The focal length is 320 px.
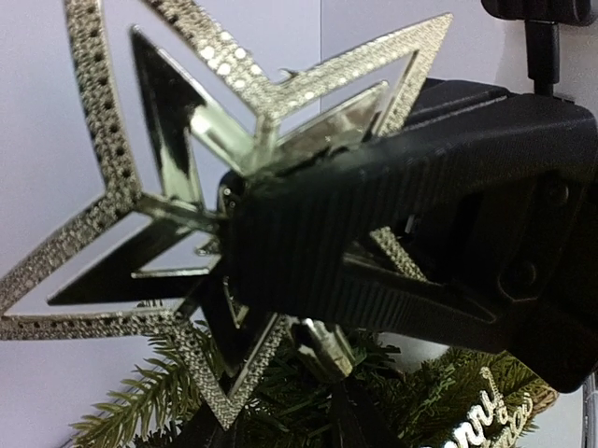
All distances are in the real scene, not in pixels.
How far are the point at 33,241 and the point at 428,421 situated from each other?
389 mm

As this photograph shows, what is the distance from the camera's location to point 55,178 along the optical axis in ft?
0.939

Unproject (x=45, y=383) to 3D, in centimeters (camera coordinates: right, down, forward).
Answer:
(-33.5, 22.5, 30.4)

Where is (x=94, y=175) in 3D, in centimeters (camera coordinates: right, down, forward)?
(-23.5, -5.2, 33.1)

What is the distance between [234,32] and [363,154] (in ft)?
1.646

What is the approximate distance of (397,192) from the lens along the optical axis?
38mm

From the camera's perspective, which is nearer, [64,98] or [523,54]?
[64,98]

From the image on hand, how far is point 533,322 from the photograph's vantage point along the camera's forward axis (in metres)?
0.063

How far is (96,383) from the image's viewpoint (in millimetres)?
383

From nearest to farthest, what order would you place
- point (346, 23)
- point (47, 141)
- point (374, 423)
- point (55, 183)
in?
point (374, 423) < point (47, 141) < point (55, 183) < point (346, 23)

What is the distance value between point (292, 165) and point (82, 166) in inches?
14.31

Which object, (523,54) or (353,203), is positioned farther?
(523,54)

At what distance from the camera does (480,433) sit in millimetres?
97

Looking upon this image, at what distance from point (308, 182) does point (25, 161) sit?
356 millimetres

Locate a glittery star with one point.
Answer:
[121,187]

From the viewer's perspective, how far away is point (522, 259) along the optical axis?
0.199 feet

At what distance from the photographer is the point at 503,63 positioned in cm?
46.9

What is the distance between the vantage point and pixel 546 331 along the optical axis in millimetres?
61
